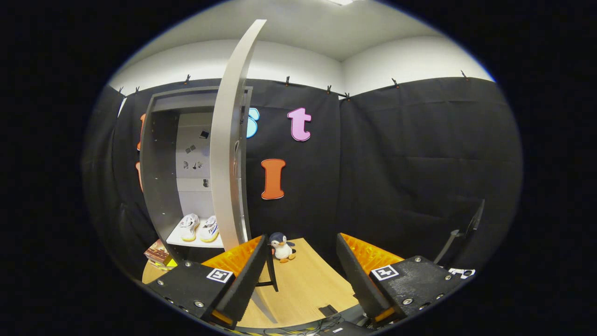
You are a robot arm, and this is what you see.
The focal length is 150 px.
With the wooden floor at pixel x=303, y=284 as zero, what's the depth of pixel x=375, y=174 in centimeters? 35.2 centimeters.
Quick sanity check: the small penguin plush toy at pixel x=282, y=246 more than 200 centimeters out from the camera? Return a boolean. False
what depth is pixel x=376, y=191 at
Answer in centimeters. 86.4 centimeters.
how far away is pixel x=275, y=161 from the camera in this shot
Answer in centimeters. 92.0 centimeters.
